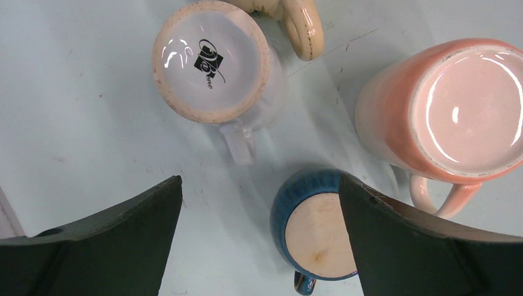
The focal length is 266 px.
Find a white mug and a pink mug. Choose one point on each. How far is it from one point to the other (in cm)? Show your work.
White mug: pixel (213, 61), depth ≈ 15.2 cm
Pink mug: pixel (469, 111), depth ≈ 14.5 cm
Offset in the image plane ≈ 14.5 cm
Depth offset = 15.2 − 14.5 = 0.7 cm
Straight-line distance = √(offset in the image plane² + depth offset²) = √(14.5² + 0.7²) = 14.5 cm
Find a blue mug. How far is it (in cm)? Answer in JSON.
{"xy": [314, 231], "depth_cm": 18.4}
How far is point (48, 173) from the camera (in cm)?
26.3
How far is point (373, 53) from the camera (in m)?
0.226
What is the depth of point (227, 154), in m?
0.247
